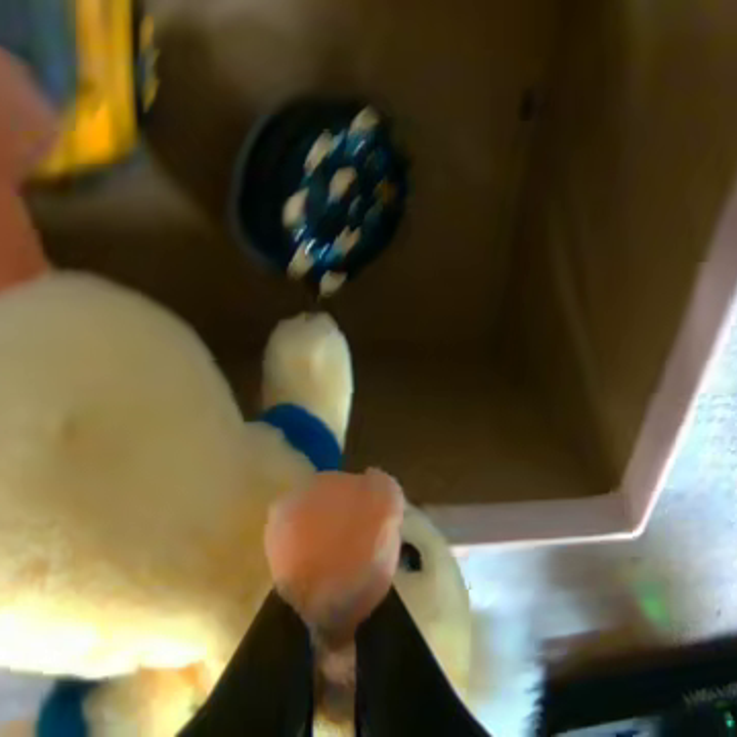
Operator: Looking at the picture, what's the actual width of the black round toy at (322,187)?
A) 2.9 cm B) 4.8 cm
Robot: B) 4.8 cm
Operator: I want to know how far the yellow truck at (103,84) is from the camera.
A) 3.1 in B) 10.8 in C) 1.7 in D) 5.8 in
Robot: D) 5.8 in
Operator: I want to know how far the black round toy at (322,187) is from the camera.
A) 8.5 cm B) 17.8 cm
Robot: B) 17.8 cm
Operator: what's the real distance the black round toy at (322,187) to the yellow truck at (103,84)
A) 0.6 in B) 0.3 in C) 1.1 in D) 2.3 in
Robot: D) 2.3 in
